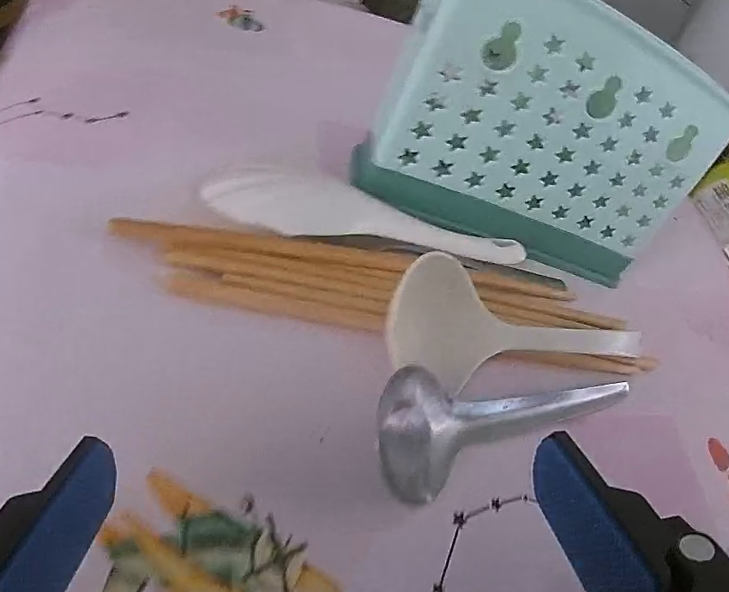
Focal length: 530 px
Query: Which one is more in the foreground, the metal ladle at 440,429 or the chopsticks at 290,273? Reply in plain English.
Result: Out of the metal ladle at 440,429 and the chopsticks at 290,273, closest to the camera is the metal ladle.
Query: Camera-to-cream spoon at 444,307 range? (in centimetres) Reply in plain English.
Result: The cream spoon at 444,307 appears at a camera distance of 20 cm.
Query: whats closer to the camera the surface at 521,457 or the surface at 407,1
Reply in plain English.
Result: Checking the surface at 521,457 against the surface at 407,1, the one with less depth is the surface at 521,457.
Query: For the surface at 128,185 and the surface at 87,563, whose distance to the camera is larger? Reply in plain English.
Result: When the surface at 128,185 and the surface at 87,563 are compared by camera distance, the farther is the surface at 128,185.
